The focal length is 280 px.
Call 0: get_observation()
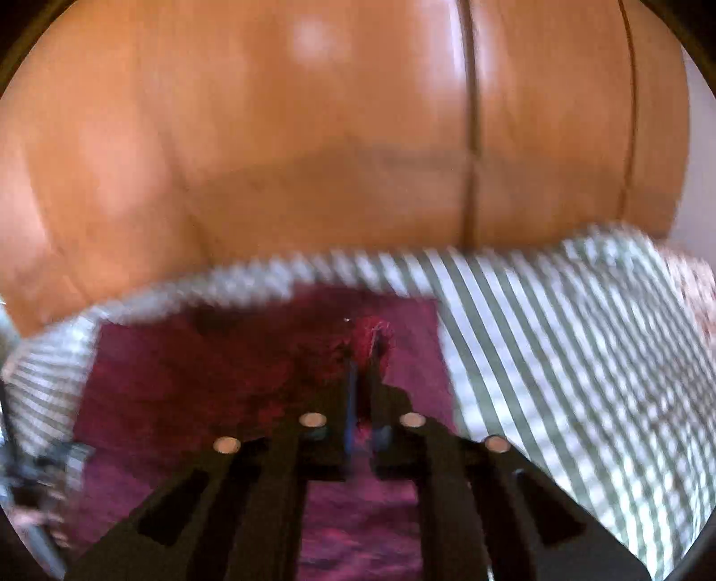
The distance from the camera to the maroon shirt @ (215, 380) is 22.4 cm.
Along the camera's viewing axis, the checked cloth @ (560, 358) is 23.2 cm out.
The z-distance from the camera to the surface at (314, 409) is 8.0 cm.
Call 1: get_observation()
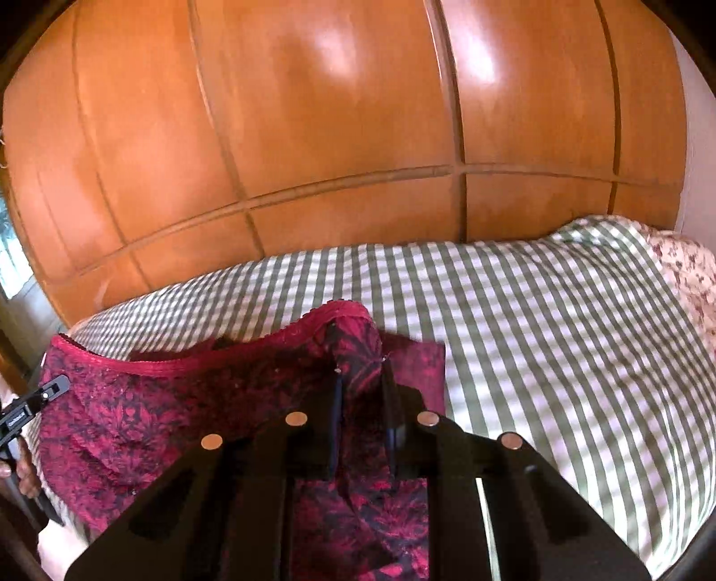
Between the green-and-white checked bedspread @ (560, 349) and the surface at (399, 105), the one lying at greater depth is the surface at (399, 105).
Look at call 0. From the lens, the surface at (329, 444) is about 6.7 cm away.
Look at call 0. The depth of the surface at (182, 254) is 35.2 cm.
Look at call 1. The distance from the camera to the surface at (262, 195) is 45.6 cm.
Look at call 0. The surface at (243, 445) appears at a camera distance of 6.4 cm.
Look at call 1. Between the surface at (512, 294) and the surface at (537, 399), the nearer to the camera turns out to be the surface at (537, 399).
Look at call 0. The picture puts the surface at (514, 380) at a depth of 22.2 cm.
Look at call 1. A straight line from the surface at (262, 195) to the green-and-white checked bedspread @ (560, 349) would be 52.6 cm long.
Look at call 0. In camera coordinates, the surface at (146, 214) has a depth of 29.9 cm.
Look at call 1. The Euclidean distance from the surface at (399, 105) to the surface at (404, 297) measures 30.2 cm.
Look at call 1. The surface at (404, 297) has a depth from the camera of 37.5 cm.
